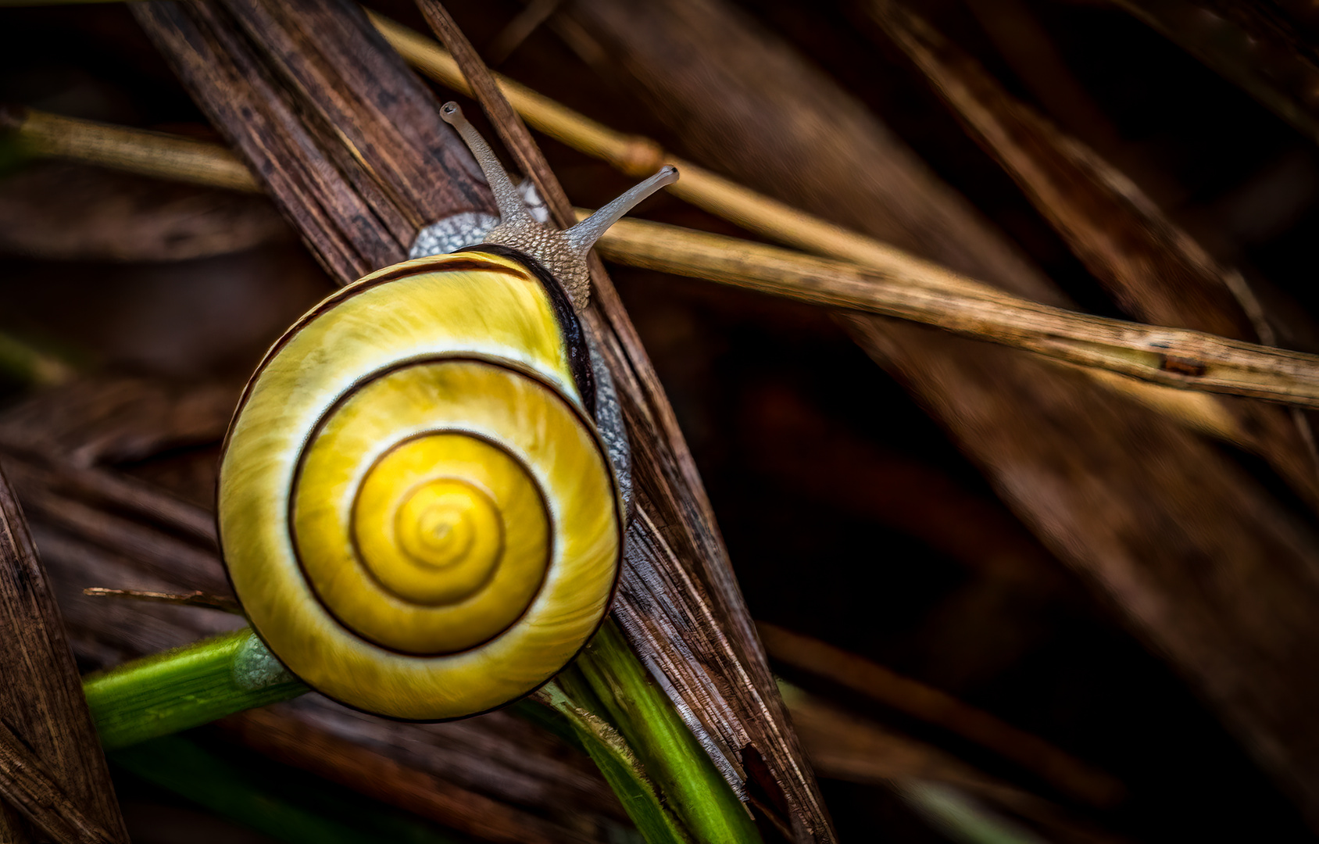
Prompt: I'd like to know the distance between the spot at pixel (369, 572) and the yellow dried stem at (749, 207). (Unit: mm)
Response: 25 mm.

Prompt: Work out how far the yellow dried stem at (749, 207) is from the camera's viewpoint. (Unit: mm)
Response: 41 mm.

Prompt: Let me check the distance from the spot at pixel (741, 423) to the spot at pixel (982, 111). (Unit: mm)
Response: 21 mm.

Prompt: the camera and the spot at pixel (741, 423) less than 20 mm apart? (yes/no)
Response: No.

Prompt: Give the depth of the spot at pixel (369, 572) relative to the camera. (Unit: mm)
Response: 27 mm.

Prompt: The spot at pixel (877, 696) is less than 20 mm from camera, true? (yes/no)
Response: No.

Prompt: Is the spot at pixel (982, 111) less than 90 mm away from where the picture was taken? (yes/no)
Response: Yes.

